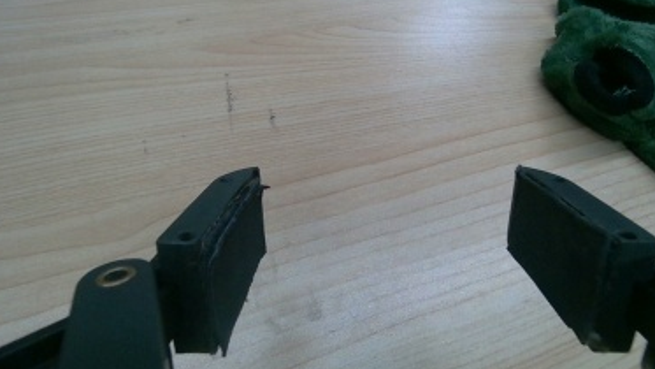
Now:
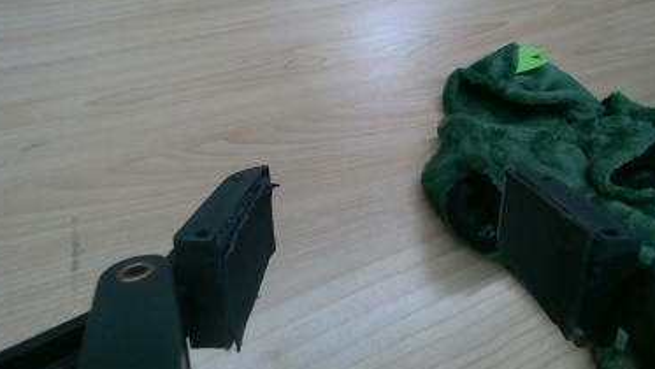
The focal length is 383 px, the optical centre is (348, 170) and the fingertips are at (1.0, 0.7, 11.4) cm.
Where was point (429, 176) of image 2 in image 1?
[550, 60]
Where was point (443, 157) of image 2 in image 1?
[564, 44]
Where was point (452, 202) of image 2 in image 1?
[580, 74]
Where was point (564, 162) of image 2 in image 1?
out of view
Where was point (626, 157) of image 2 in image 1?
out of view
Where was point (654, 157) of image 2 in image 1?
out of view
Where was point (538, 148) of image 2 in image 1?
out of view
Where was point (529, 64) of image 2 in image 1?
out of view
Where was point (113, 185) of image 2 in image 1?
[255, 53]
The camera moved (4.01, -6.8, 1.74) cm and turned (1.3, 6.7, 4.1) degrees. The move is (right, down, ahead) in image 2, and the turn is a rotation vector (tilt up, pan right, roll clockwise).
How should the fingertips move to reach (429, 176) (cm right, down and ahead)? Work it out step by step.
In image 1: (550, 60)
Lens distortion: small
Corrected for the turn = (550, 60) rotated by (-1.3, -6.7, -4.1) degrees = (487, 63)
Shift in y = 63 − 176 = -113 px
Pixels from centre = 63 − 170 = -107 px
Depth = (focal length × move down − pixels from centre × move ahead) / shift = (383 × (-6.8) − (-107) × 1.74) / (-113) = (-2604.4 − (-186.18)) / (-113) = -2418.22 / (-113) = 21.4 cm
Right of the camera = (x − centre x) × depth / focal length = (429 − 348) × 21.4 / 383 = 4.5 cm
Down from the camera = (y − centre y) × depth / focal length = (176 − 170) × 21.4 / 383 = 0.3 cm
From the fingertips = (right, down, depth) − fingertips = (4.5, 0.3, 21.4) − (1.0, 0.7, 11.4) = (3.5, -0.4, 10.0) cm
Would closing now pinch that exact spot? no
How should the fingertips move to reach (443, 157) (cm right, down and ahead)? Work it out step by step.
In image 1: (564, 44)
Lens distortion: small
Corrected for the turn = (564, 44) rotated by (-1.3, -6.7, -4.1) degrees = (499, 47)
Shift in y = 47 − 157 = -110 px
Pixels from centre = 47 − 170 = -123 px
Depth = (focal length × move down − pixels from centre × move ahead) / shift = (383 × (-6.8) − (-123) × 1.74) / (-110) = (-2604.4 − (-214.02)) / (-110) = -2390.38 / (-110) = 21.7 cm
Right of the camera = (x − centre x) × depth / focal length = (443 − 348) × 21.7 / 383 = 5.4 cm
Down from the camera = (y − centre y) × depth / focal length = (157 − 170) × 21.7 / 383 = -0.7 cm
From the fingertips = (right, down, depth) − fingertips = (5.4, -0.7, 21.7) − (1.0, 0.7, 11.4) = (4.4, -1.4, 10.3) cm
Would closing now pinch that exact spot? no
